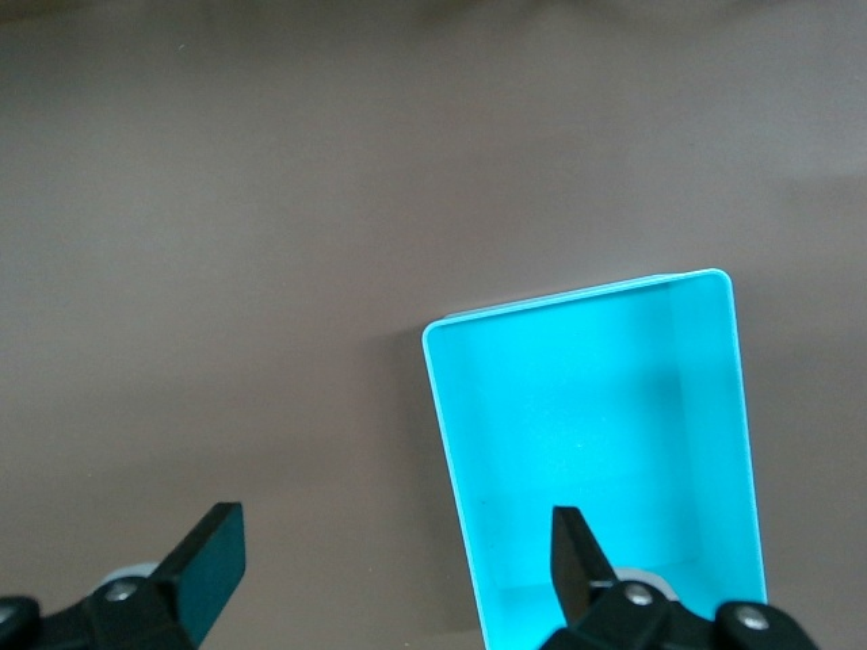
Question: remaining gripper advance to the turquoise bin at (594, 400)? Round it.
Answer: approx. 0.35 meters

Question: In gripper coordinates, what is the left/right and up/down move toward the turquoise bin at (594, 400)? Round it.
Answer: 0.17 meters right, 0.05 meters down

